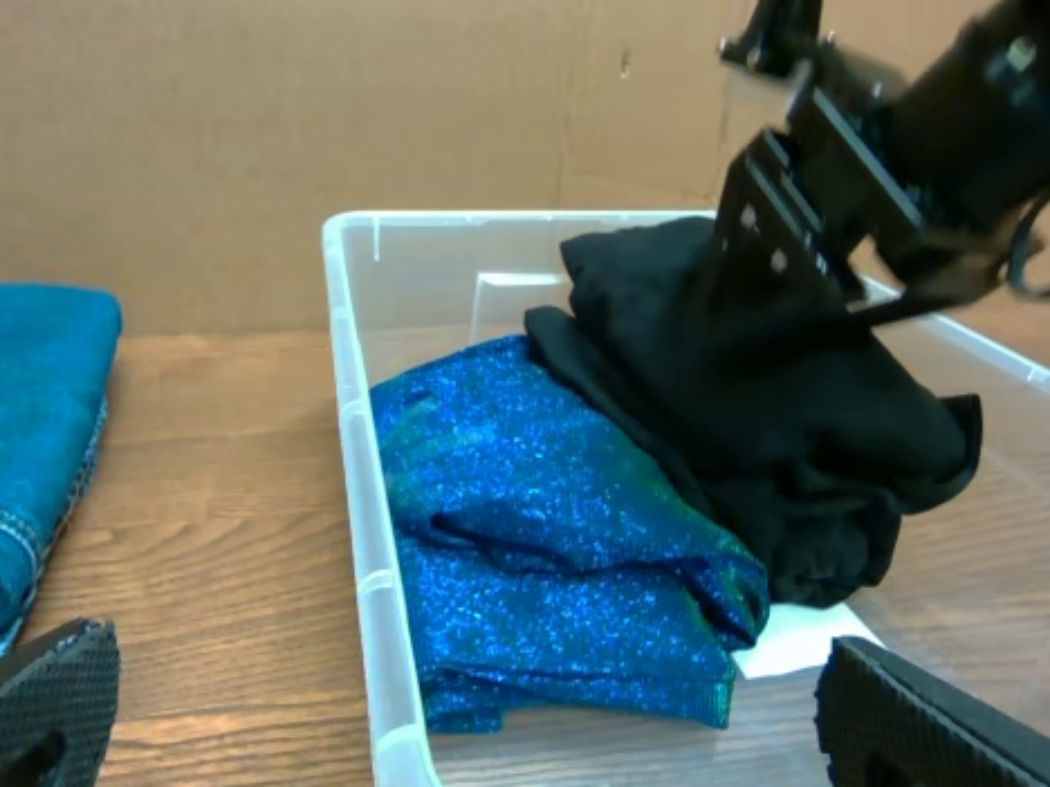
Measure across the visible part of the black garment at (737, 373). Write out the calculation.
True size ≈ 20.0 cm
Opposite edges: (585, 236), (898, 518)
Size in pixels = √((898 - 585)² + (518 - 236)²) = 421 px
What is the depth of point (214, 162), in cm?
53.5
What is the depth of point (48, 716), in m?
0.08
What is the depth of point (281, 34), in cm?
50.5
